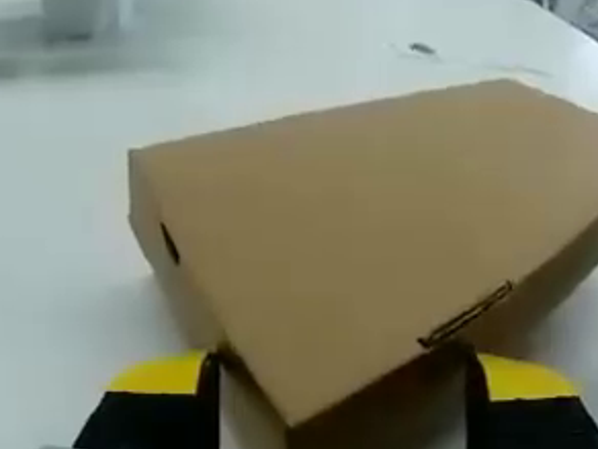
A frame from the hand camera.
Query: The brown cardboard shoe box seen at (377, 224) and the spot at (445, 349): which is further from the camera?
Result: brown cardboard shoe box seen at (377, 224)
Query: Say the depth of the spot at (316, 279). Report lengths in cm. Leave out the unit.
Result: 12.8
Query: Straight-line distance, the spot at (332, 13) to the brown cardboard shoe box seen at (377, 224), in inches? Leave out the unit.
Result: 24.0
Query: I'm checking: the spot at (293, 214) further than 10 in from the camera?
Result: no
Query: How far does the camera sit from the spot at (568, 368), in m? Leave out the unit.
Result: 0.234
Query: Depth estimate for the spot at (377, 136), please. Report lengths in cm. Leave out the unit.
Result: 20.1
